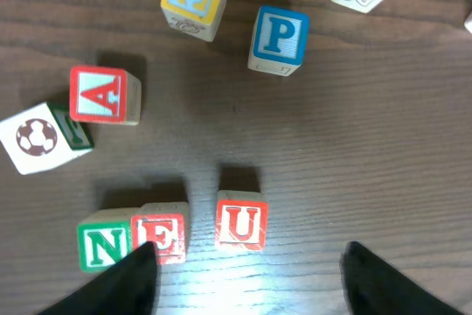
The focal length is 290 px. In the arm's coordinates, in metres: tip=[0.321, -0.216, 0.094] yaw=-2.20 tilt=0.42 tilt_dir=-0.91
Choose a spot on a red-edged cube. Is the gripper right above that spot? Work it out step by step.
Red-edged cube: pixel (241, 217)
Going straight down, the gripper lands at: (231, 208)
Gap right in the image: about 0.006 m
Gap up in the image: about -0.005 m
Image right, in the arm's axes = (cos(yaw), sin(yaw)) = (cos(-2.20), sin(-2.20)) = (-0.589, -0.808)
Image up, in the arm's axes = (-sin(yaw), cos(yaw)) = (0.808, -0.589)
Move = gap right * image right + gap up * image up = 0.006 * (-0.589, -0.808) + (-0.005) * (0.808, -0.589) = (-0.008, -0.002) m
Goal = tip + move = (0.321, -0.216) + (-0.008, -0.002) = (0.313, -0.218) m
Distance to move = sqrt((-0.008)^2 + (-0.002)^2) = 0.008 m
Lined up (within 0.02 m)? 0.008 < 0.02, so yes
